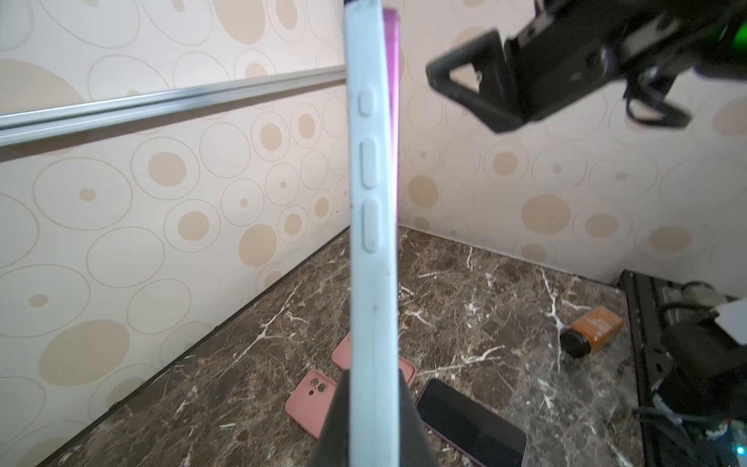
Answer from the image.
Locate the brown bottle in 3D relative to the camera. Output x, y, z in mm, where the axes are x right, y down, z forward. [388, 152, 448]
